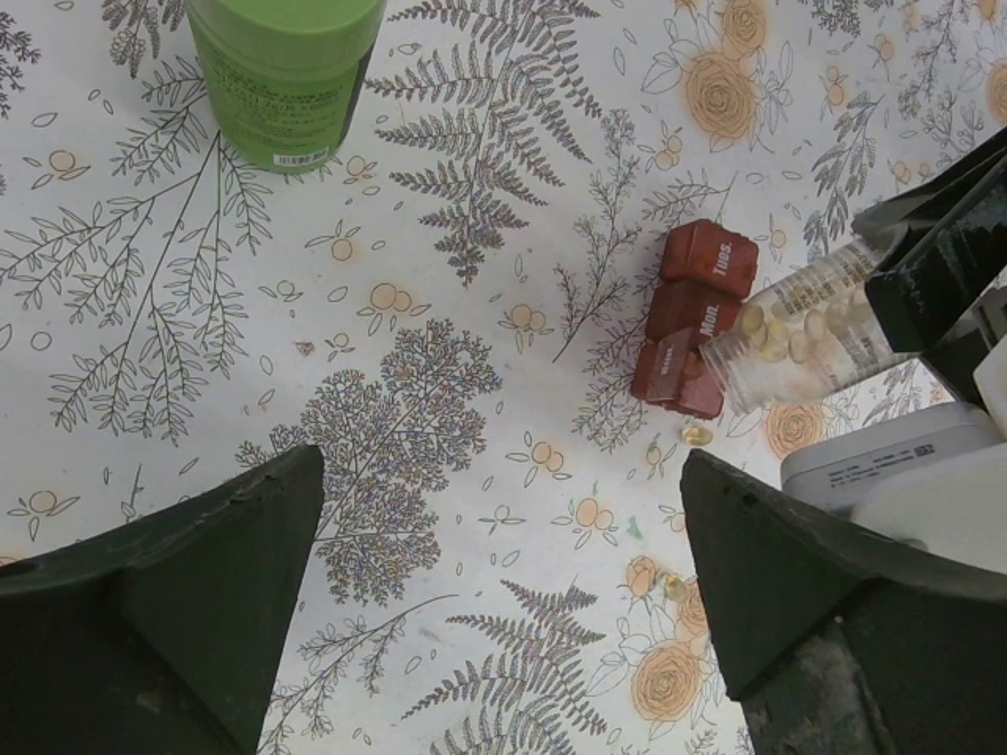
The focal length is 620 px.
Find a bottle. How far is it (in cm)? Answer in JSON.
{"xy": [806, 338], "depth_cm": 23.0}
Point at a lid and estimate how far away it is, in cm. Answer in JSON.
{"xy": [299, 35], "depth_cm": 13.7}
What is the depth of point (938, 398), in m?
0.362
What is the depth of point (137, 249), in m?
0.217
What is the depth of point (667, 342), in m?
0.270
